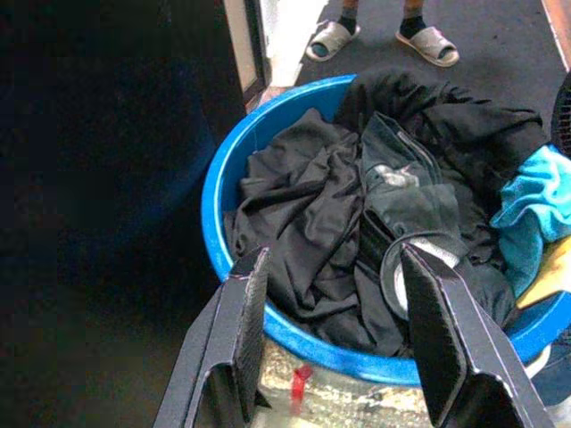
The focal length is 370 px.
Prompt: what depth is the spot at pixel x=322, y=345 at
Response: around 23.0 centimetres

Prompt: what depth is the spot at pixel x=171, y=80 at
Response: around 28.5 centimetres

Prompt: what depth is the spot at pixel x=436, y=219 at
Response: around 35.8 centimetres

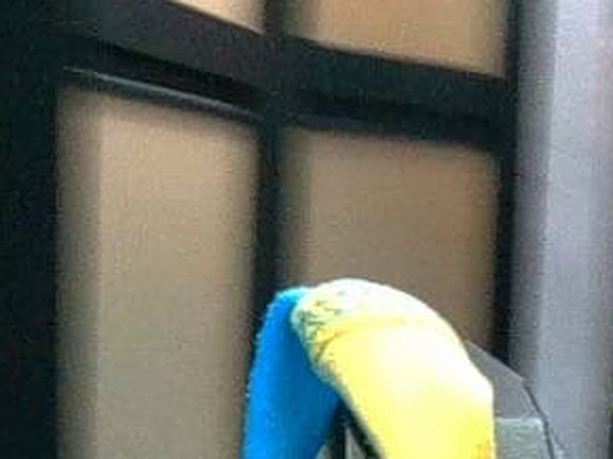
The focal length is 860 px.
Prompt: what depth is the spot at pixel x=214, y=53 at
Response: around 82.6 centimetres

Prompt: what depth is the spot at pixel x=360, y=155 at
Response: around 92.5 centimetres

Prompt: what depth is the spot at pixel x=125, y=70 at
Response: around 75.2 centimetres

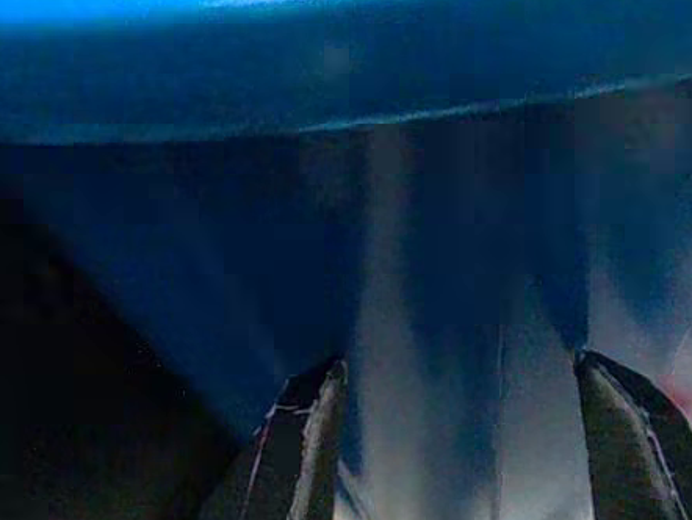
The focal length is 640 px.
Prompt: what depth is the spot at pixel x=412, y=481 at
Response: around 18.4 centimetres

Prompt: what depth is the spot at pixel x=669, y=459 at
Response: around 7.3 centimetres

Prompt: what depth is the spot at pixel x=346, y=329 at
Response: around 11.0 centimetres

